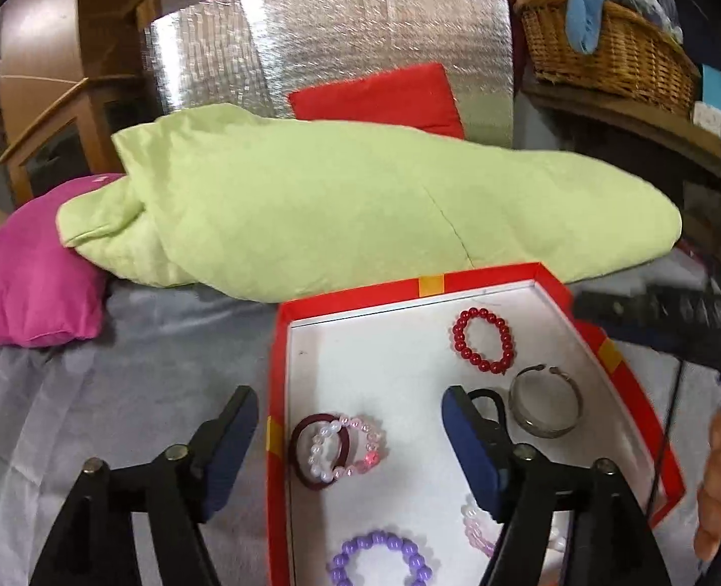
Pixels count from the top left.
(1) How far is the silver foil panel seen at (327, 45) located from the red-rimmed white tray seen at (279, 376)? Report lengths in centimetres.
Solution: 80 cm
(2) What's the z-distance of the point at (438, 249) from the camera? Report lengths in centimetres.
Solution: 28 cm
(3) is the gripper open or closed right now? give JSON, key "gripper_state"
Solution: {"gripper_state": "open"}
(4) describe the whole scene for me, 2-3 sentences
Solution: A black two-fingered gripper is over a white tray with a red and yellow rim, which holds several beaded bracelets, dark bands and a metal bangle. The tray sits on a grey cloth with a long light green bundle behind it and a magenta cushion to the left. Further back are a red cushion, a silver reflective sheet, wooden furniture and a wicker basket on a shelf, and part of a hand shows at the right edge.
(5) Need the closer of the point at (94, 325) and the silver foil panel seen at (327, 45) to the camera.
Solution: The point at (94, 325)
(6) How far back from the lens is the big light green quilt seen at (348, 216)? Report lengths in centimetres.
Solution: 26 cm
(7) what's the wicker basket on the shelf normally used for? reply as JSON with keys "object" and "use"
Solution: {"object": "wicker basket", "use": "holding and storing household items"}
